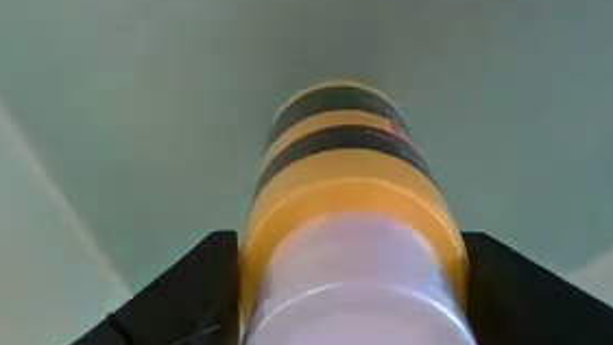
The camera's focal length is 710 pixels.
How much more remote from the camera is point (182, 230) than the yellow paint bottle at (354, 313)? approximately 4.3 inches
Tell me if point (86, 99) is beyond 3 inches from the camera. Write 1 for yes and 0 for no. 1
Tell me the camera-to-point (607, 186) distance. approximately 7.3 inches
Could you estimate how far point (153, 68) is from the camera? approximately 6.9 inches
